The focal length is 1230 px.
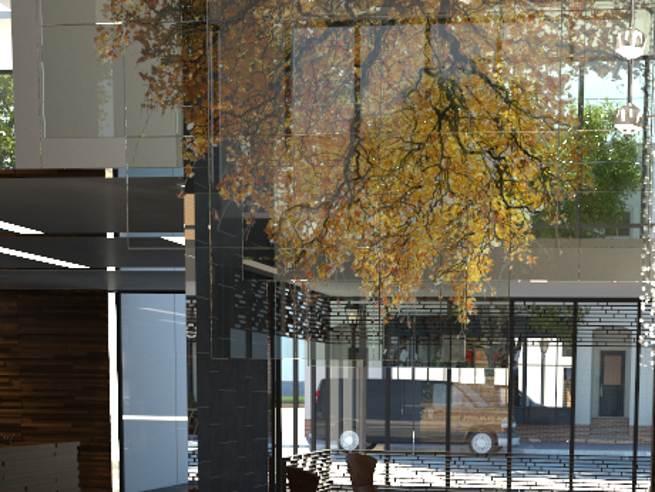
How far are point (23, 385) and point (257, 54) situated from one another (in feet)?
38.8

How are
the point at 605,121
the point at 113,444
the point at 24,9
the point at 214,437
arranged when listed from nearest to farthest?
the point at 605,121 < the point at 214,437 < the point at 24,9 < the point at 113,444

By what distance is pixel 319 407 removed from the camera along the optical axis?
7.41m

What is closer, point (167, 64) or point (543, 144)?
point (543, 144)

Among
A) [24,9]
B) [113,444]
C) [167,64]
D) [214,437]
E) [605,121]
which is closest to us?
[605,121]

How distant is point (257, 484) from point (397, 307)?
5.66 ft

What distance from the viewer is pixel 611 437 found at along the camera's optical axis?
6.94 metres

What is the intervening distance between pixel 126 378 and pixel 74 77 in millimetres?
10987

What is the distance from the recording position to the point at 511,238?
6299 millimetres

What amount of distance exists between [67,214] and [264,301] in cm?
382

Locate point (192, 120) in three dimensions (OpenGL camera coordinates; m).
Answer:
(-0.68, 0.61, -6.80)

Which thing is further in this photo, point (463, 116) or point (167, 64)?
point (167, 64)

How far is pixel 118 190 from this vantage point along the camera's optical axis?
8739 mm

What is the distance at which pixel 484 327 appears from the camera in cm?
721

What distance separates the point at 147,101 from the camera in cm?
687

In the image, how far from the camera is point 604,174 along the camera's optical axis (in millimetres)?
6216

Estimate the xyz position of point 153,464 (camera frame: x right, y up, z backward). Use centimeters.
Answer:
(-245, -301, -1732)

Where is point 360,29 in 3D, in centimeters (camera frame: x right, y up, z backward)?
(19, 105, -662)

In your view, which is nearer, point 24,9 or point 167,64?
point 167,64

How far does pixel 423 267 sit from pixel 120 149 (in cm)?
236

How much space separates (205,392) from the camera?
299 inches

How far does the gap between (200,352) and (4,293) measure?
423 inches

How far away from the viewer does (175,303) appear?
688 inches
